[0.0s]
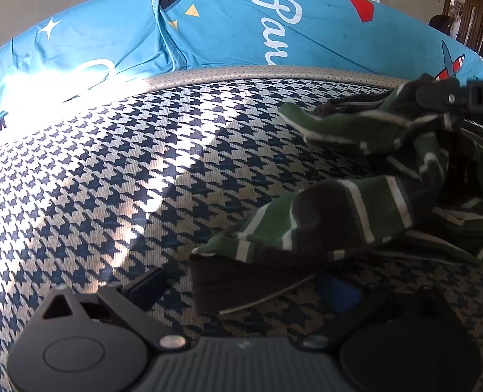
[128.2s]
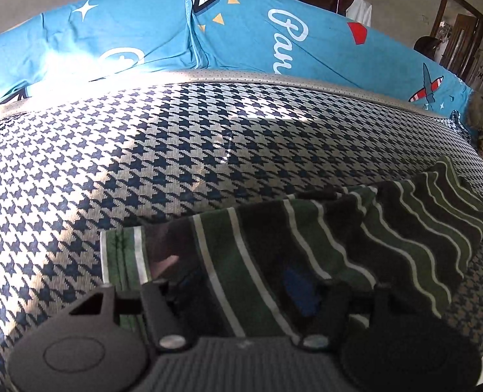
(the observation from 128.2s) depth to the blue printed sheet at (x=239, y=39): 359 millimeters
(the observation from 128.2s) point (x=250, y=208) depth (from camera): 197 millimeters
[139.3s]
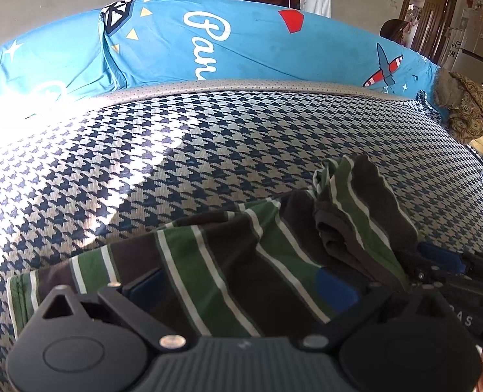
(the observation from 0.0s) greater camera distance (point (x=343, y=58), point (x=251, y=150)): point (x=343, y=58)
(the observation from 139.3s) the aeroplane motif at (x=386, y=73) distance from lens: 512 millimeters
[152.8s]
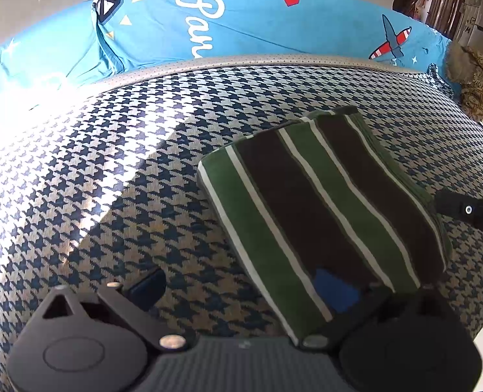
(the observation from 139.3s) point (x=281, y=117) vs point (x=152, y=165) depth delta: 96 millimeters
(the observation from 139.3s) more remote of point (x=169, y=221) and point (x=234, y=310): point (x=169, y=221)
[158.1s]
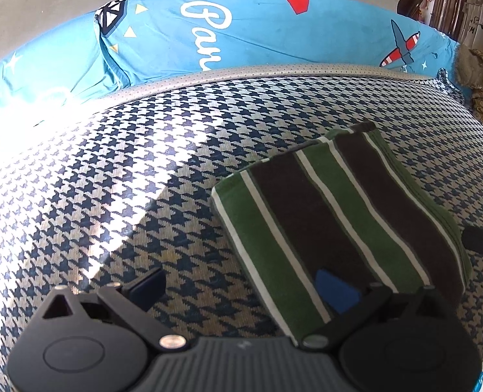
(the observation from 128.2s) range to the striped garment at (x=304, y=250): 187 millimeters
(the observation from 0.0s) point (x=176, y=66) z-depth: 299 millimeters
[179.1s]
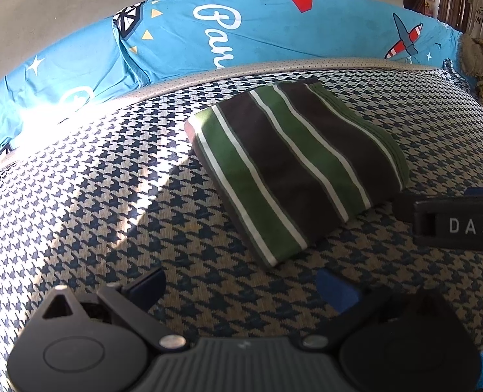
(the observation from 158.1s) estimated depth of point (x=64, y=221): 207 millimeters
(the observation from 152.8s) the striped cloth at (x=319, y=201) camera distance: 178 millimeters
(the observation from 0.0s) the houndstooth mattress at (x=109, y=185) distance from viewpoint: 187 millimeters
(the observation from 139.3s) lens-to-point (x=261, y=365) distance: 48 millimeters
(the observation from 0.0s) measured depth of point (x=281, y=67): 326 millimeters
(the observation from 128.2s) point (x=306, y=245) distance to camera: 189 millimeters
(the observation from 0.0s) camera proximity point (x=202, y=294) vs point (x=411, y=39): point (x=202, y=294)
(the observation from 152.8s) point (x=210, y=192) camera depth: 189 millimeters
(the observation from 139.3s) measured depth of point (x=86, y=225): 193 millimeters
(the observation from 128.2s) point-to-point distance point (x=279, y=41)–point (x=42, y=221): 449 millimeters
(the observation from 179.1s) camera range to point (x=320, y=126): 240 millimeters
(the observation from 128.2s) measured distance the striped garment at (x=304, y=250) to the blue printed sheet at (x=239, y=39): 366 millimeters
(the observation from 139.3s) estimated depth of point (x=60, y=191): 209 millimeters
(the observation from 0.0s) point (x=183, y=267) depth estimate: 147 millimeters
